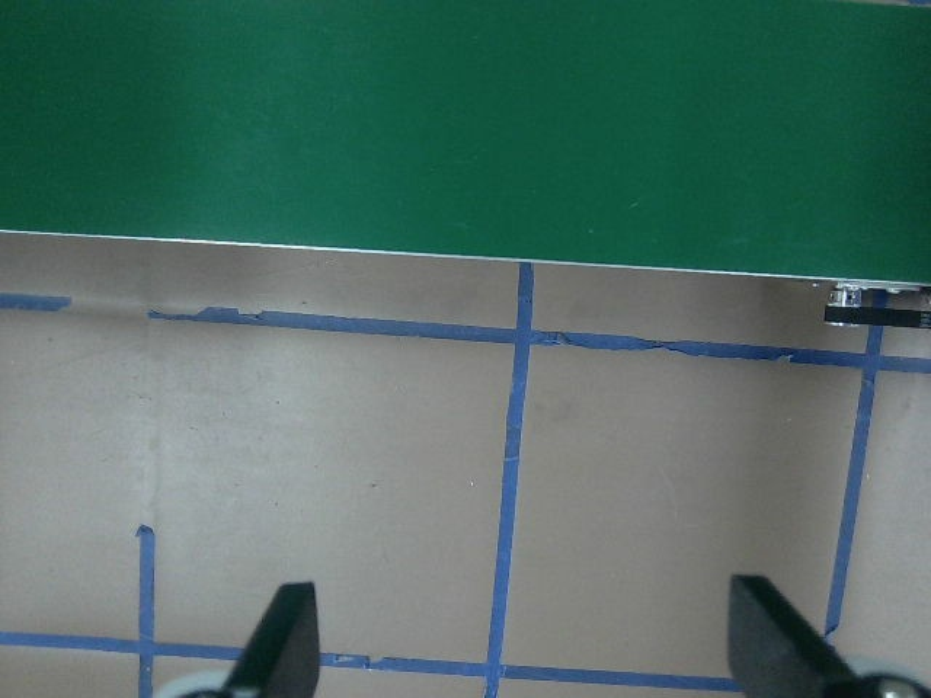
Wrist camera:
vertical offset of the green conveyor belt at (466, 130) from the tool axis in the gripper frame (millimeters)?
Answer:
Go 153 mm up.
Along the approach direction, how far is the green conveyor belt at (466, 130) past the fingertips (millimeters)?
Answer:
About 226 mm.
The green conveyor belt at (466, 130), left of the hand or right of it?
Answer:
Going by the photo, left.
